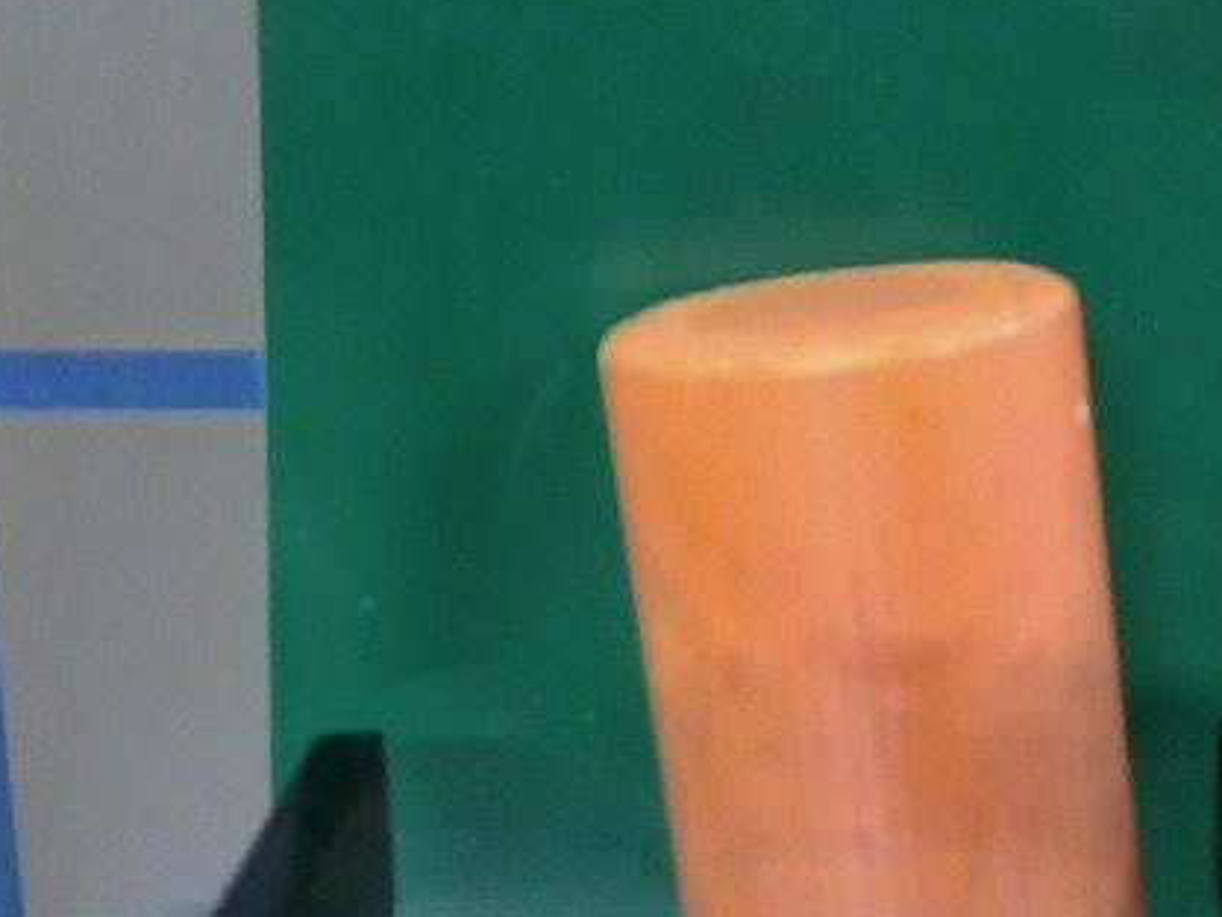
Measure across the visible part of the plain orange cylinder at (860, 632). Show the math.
Physical span ≈ 4.8 cm
Opposite edges: (645, 656), (1112, 606)
Apparent span = √((1112 − 645)² + (656 − 606)²) = 470 px
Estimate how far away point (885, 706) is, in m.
0.12
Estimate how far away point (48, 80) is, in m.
0.22
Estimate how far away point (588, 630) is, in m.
0.15
